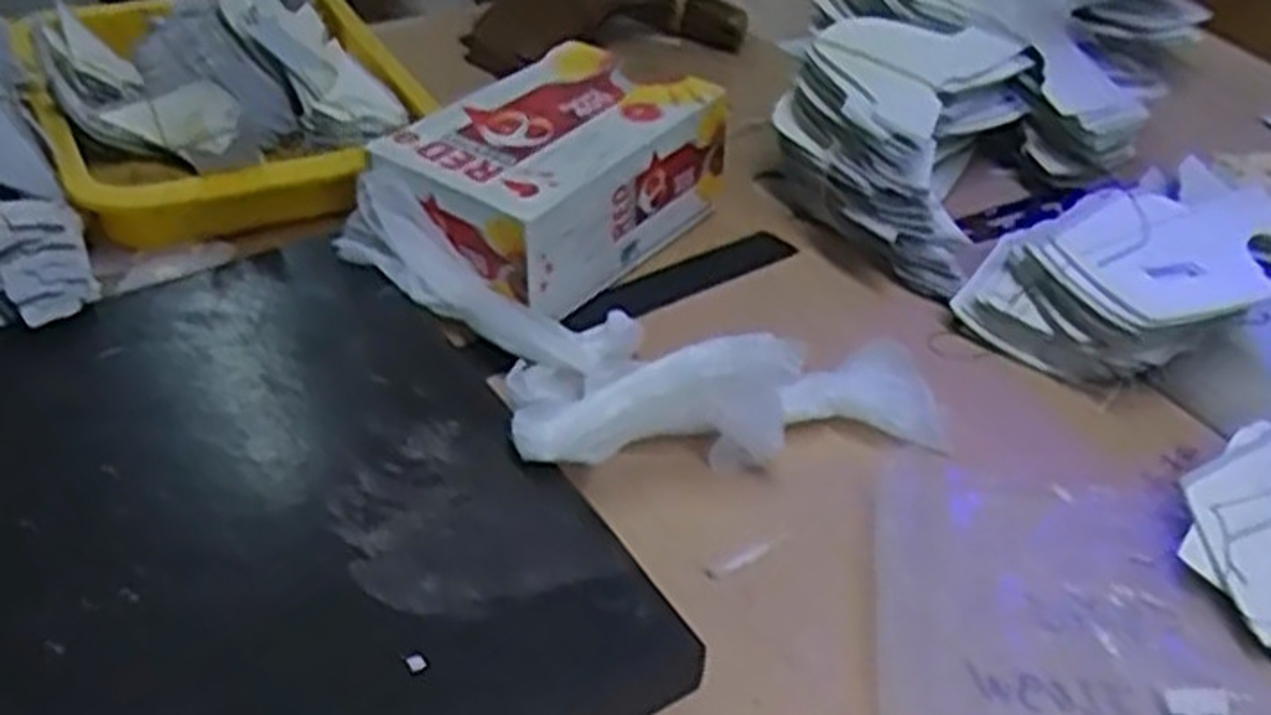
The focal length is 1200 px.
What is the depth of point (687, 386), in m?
0.485
